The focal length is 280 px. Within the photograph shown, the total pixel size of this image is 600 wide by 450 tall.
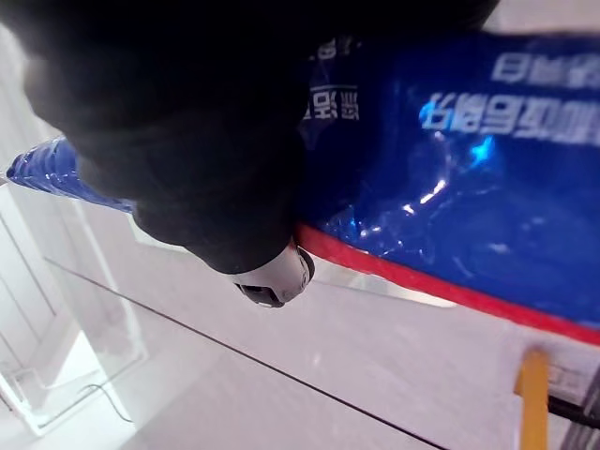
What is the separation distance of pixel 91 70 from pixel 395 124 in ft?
0.20

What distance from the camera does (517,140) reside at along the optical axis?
61 mm

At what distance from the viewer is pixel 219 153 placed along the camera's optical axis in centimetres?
6.3

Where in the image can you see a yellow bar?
(532, 395)

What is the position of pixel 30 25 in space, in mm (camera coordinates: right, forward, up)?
(-35, 36, 28)

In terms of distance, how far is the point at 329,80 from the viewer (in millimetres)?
70

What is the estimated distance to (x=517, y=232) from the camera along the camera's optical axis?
61 mm

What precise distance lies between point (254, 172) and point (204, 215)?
0.02 metres

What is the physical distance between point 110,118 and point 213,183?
23 mm

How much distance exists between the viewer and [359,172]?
77mm

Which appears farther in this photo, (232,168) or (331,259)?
(331,259)

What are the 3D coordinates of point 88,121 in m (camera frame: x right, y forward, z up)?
(-0.040, 0.054, 0.022)

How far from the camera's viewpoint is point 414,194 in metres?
0.07

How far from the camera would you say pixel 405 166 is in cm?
6.9

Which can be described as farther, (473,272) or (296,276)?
(296,276)

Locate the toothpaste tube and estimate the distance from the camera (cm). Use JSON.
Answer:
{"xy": [451, 141], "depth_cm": 7.0}

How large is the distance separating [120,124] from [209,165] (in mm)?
18

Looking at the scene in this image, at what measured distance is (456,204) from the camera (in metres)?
0.07
